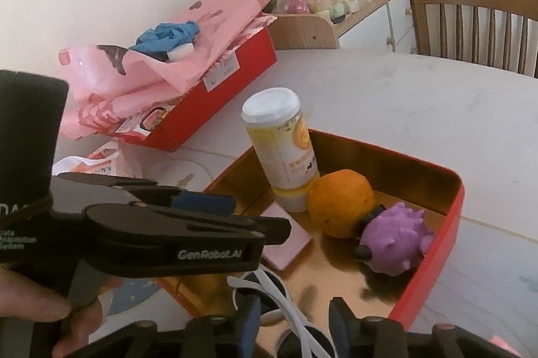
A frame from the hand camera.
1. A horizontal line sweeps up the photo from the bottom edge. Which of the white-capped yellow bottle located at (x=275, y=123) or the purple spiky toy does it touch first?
the purple spiky toy
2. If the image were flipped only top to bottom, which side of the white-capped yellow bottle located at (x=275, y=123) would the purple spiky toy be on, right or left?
right
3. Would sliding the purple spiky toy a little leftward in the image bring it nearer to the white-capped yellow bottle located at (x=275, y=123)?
yes
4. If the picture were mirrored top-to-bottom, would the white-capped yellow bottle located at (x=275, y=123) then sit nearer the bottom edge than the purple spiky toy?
yes
